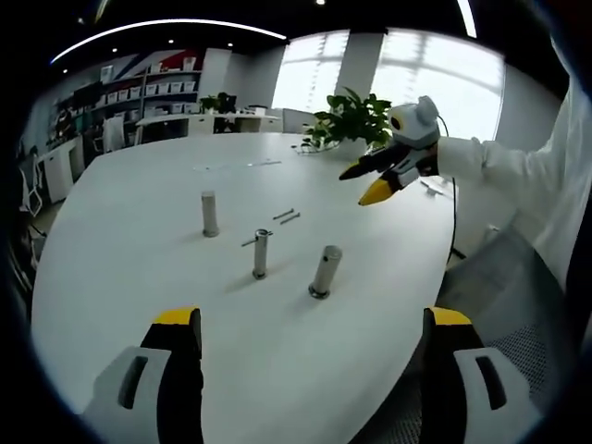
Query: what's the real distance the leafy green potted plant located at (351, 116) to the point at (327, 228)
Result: roughly 70.1 cm
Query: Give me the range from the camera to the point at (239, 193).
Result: roughly 39.3 cm
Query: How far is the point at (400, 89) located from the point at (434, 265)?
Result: roughly 266.8 cm
